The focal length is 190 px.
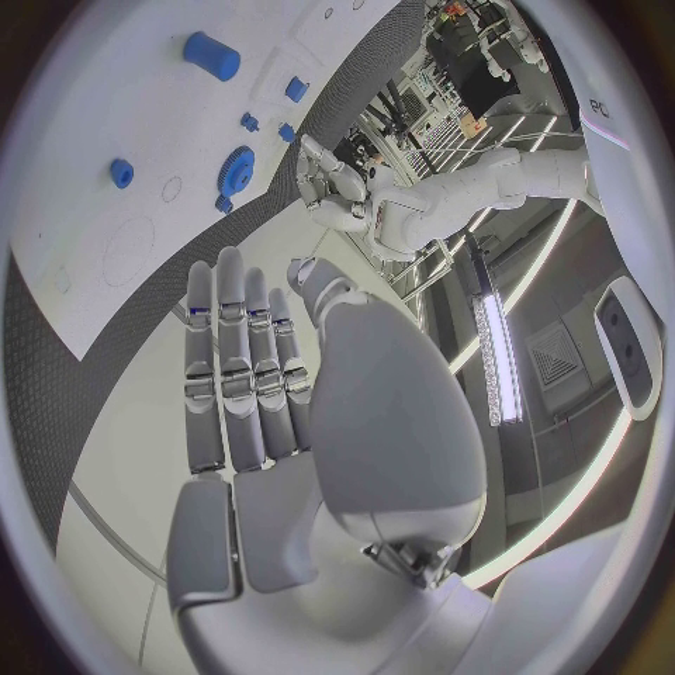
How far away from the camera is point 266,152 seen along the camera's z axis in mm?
234

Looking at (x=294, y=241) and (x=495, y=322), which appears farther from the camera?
(x=294, y=241)

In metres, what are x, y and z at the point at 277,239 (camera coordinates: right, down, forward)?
(-0.272, -0.399, 0.908)

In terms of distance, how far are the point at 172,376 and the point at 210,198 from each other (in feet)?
1.822

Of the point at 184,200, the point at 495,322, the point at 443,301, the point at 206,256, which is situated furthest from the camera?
the point at 443,301

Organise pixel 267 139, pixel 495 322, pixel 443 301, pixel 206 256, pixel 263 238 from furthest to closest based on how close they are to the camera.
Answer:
pixel 443 301 > pixel 263 238 > pixel 495 322 > pixel 206 256 > pixel 267 139

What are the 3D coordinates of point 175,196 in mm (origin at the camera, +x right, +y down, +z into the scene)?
(-156, -113, 133)

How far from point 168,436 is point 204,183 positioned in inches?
25.94

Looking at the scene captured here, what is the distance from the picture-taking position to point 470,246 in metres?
0.563

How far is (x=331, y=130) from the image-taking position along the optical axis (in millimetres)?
380

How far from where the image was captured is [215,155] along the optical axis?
0.483 feet

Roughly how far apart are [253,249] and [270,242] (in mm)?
95

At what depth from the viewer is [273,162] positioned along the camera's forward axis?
27.6cm

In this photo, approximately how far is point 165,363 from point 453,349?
2.479 meters

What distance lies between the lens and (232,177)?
188 millimetres

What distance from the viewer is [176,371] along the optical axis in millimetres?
521

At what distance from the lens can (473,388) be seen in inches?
62.05

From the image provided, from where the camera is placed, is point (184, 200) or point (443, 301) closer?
point (184, 200)

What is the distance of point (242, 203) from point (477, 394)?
6.972ft

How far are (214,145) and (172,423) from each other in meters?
0.674

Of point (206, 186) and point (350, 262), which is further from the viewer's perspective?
point (350, 262)

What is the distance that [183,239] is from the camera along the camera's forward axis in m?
0.193

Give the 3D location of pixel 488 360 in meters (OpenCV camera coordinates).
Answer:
(0.483, 0.059, 0.460)
